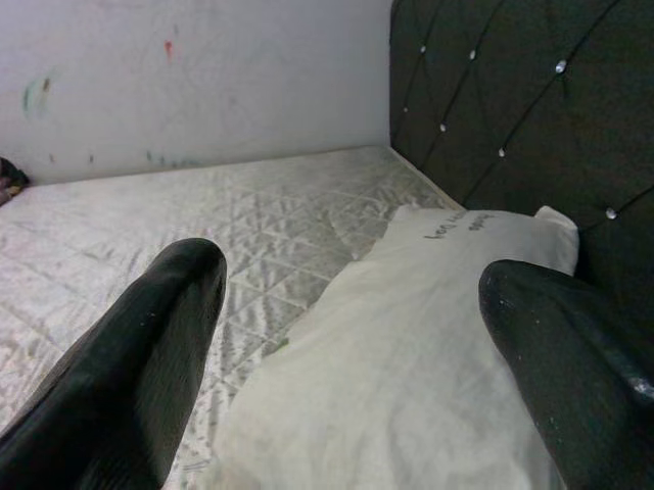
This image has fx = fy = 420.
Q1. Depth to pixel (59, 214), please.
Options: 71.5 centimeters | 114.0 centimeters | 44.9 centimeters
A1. 114.0 centimeters

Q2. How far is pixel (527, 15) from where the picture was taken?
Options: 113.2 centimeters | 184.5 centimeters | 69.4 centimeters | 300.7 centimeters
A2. 69.4 centimeters

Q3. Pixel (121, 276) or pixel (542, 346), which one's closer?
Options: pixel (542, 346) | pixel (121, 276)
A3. pixel (542, 346)

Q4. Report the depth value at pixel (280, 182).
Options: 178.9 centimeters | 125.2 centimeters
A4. 125.2 centimeters

